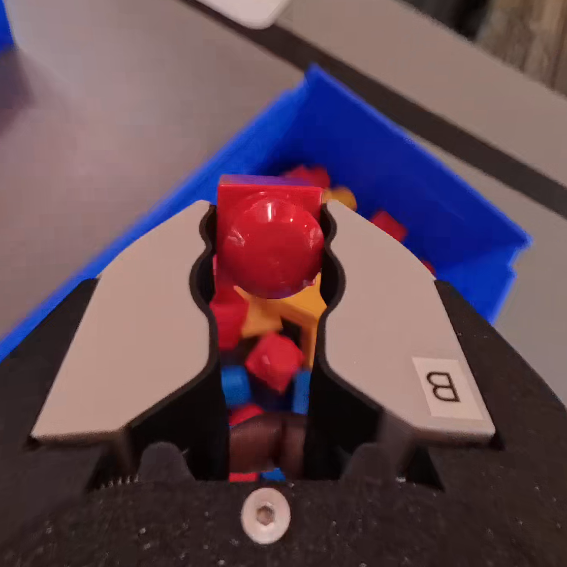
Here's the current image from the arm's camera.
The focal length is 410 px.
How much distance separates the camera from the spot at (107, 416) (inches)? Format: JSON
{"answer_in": 2.7}
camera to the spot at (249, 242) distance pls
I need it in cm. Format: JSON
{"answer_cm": 10.5}
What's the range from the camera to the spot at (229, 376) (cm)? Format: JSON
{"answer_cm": 28.3}
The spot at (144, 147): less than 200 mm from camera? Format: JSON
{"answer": false}
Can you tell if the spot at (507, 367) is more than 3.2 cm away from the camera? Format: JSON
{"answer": true}
